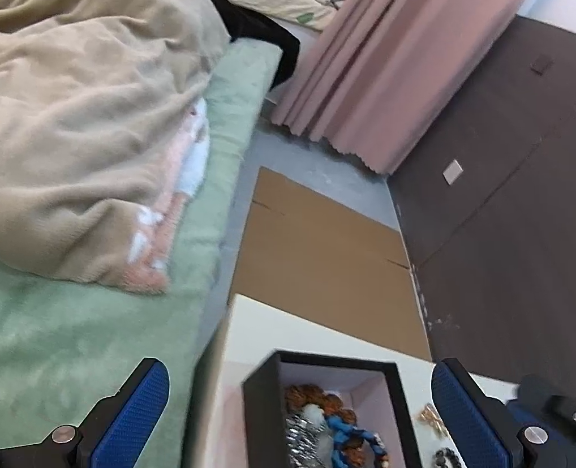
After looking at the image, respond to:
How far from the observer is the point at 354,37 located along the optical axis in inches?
49.76

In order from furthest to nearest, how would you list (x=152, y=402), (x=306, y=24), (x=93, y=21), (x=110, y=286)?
(x=306, y=24) → (x=93, y=21) → (x=110, y=286) → (x=152, y=402)

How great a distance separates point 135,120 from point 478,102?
144.5cm

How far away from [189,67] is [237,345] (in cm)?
39.5

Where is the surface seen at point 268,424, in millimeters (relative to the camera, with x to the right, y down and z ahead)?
(-12, 112, 184)

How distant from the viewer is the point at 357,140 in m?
1.646

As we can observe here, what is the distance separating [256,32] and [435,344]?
1.169 meters

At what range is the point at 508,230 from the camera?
92.9 centimetres

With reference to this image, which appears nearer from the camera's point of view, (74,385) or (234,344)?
(74,385)

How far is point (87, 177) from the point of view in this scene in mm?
244

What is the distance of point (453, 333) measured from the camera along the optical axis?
985mm

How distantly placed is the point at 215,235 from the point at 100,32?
303 millimetres

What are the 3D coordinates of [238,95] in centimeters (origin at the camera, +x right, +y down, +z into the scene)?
(-9.5, -26.6, 62.5)

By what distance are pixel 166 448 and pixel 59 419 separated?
0.073 meters

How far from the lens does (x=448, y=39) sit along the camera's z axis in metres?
1.239

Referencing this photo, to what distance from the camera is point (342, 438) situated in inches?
8.33

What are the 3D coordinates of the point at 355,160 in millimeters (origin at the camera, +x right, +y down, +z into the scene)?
(357, -395, 1825)

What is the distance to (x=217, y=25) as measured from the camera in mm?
540

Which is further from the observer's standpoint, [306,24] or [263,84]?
[306,24]

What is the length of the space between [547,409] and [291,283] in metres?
0.871

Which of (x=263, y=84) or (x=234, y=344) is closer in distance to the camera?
(x=234, y=344)

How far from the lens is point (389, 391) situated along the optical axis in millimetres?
235

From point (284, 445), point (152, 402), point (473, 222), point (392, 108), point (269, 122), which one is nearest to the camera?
point (152, 402)
